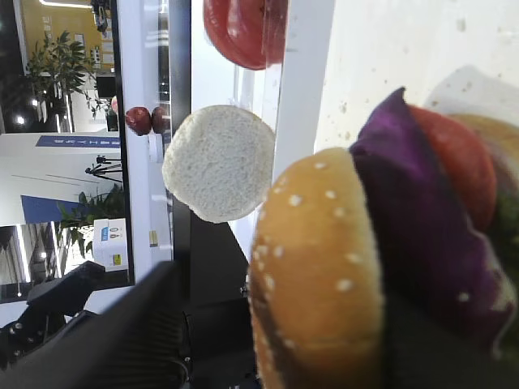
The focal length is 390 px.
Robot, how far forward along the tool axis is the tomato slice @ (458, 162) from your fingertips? 0.007 m.
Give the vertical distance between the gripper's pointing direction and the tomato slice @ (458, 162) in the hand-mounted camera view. 0.039 m up.
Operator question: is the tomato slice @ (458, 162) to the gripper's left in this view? No.
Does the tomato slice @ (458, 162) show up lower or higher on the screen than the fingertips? Higher.
